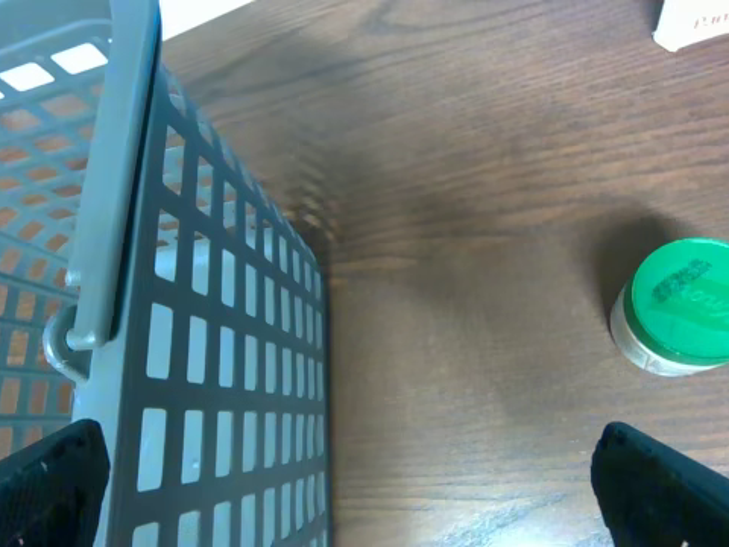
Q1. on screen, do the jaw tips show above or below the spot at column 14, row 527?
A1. above

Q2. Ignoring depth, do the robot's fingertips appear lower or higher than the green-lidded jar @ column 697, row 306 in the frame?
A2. lower

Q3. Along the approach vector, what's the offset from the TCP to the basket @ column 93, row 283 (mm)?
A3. around 44 mm

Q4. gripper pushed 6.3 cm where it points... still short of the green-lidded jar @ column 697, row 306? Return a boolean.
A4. true

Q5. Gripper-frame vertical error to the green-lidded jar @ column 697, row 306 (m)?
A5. 0.05 m down

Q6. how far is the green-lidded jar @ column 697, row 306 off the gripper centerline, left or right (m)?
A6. 0.18 m right

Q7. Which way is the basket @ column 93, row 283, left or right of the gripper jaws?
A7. left

